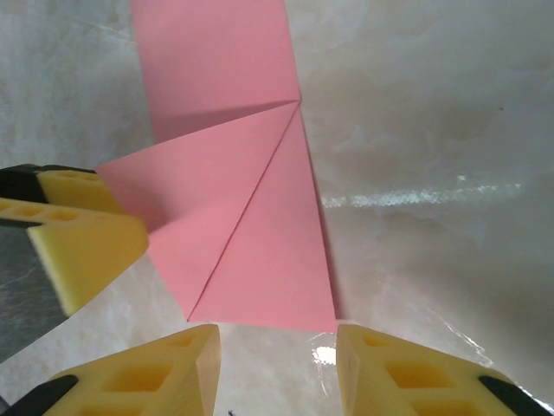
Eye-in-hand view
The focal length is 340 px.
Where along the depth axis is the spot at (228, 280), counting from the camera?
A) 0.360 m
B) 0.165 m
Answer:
B) 0.165 m
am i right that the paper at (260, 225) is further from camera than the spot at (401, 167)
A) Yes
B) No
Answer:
A) Yes
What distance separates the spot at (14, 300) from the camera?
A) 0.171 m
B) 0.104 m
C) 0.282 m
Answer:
B) 0.104 m
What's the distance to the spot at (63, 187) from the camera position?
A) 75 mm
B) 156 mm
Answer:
B) 156 mm
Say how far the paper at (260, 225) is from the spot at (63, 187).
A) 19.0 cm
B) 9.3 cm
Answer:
B) 9.3 cm
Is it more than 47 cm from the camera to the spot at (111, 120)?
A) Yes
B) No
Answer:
B) No
